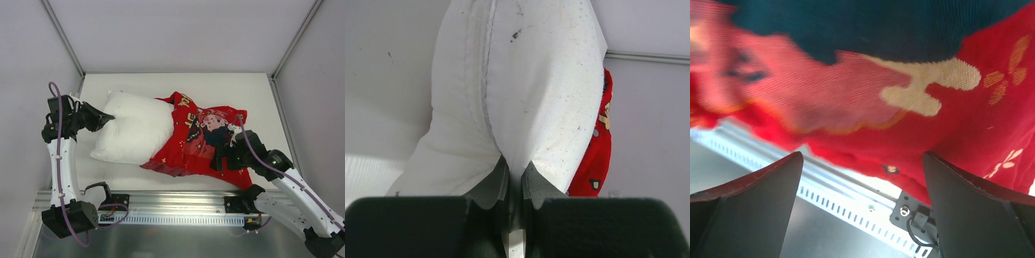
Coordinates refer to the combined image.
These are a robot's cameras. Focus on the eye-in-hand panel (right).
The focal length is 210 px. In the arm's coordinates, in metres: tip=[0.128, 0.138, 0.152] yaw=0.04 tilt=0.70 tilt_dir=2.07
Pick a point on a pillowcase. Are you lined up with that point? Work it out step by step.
Pillowcase: pixel (868, 107)
Where the gripper would land if lowered straight down: (899, 119)
Offset right in the image ≈ 0.012 m, ignoring height (the point only appears left of the landing spot because of the viewpoint)
Offset up in the image ≈ 0.038 m
Image right, in the arm's axes = (cos(yaw), sin(yaw)) = (cos(0.04), sin(0.04)) = (0.999, 0.040)
Image up, in the arm's axes = (-sin(yaw), cos(yaw)) = (-0.040, 0.999)
Move = offset right × image right + offset up × image up = 0.012 × (0.999, 0.040) + 0.038 × (-0.040, 0.999) = (0.010, 0.038) m
New position = tip + move = (0.128, 0.138) + (0.010, 0.038) = (0.138, 0.176) m
Length of the move = √(0.010² + 0.038²) = 0.039 m
Lined up (within 0.02 m)? 0.039 ≥ 0.02, so no
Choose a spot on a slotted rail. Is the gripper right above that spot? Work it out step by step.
Slotted rail: pixel (846, 199)
Where the gripper would land if lowered straight down: (899, 119)
Offset right in the image ≈ -0.082 m
Offset up in the image ≈ -0.140 m
Image right, in the arm's axes = (cos(yaw), sin(yaw)) = (cos(0.04), sin(0.04)) = (0.999, 0.040)
Image up, in the arm's axes = (-sin(yaw), cos(yaw)) = (-0.040, 0.999)
Move = offset right × image right + offset up × image up = -0.082 × (0.999, 0.040) + (-0.140) × (-0.040, 0.999) = (-0.076, -0.143) m
New position = tip + move = (0.128, 0.138) + (-0.076, -0.143) = (0.052, -0.005) m
Length of the move = √((-0.076)² + (-0.143)²) = 0.162 m
Lined up (within 0.02 m)? 0.162 ≥ 0.02, so no
